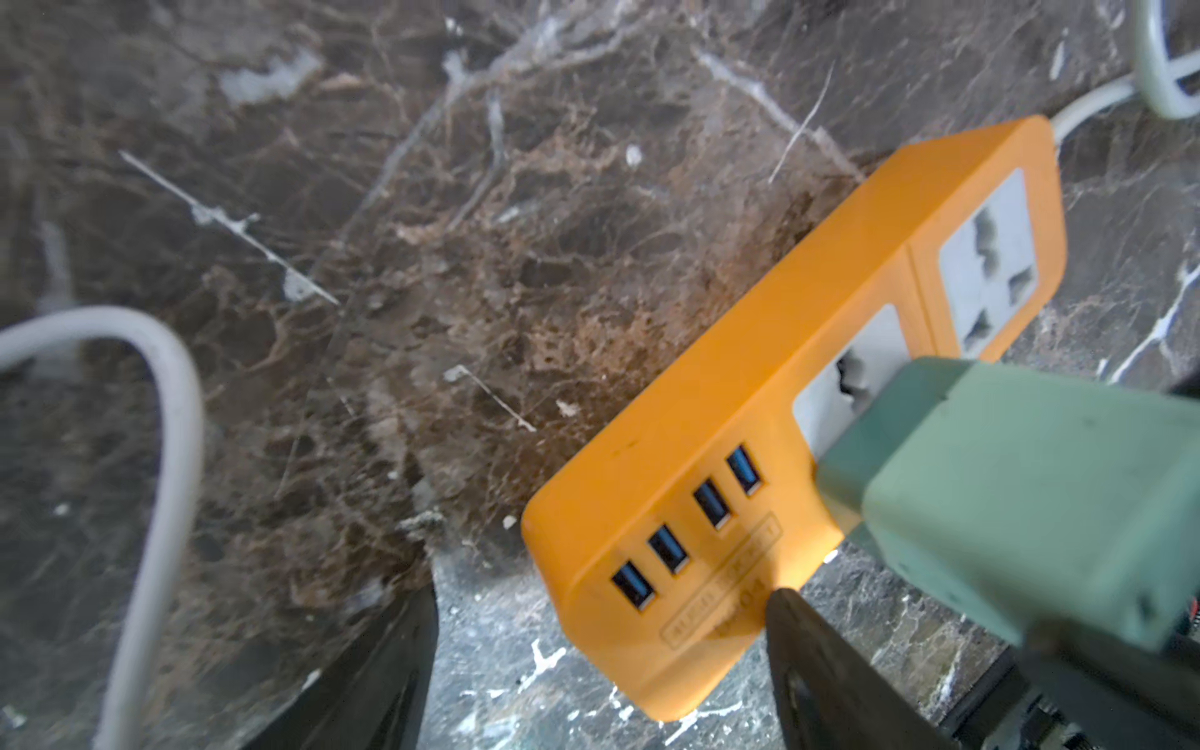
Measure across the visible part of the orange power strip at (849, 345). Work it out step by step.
Physical size: about 15.6 cm
Endpoints: (576, 644), (1050, 127)
Size in pixels = sqrt((1050 - 576)^2 + (644 - 127)^2) = 701 px
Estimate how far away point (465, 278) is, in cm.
8.8
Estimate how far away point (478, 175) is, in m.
0.085
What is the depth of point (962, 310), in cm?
10.3
